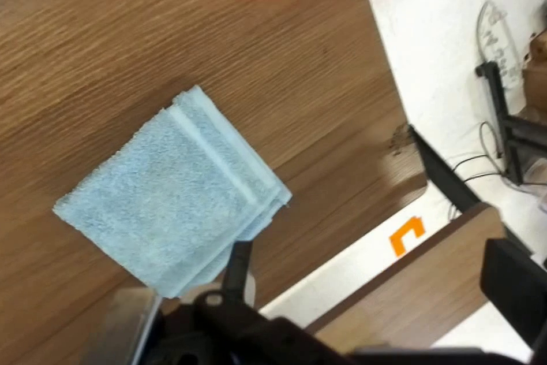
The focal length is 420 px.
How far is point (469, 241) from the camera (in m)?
0.438
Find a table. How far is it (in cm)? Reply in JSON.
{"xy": [6, 110], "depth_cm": 35.6}
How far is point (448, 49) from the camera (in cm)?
126.4
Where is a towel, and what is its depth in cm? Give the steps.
Pixel: (161, 196)
Edge pixels: (113, 259), (246, 142)
Size in the image = sqrt((246 - 113)^2 + (259 - 142)^2) = 177 px
Real size: about 18.2 cm
Depth = focal length * real size / size in the image = 420 * 18.2 / 177 = 43.2 cm
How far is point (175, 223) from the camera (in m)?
0.447
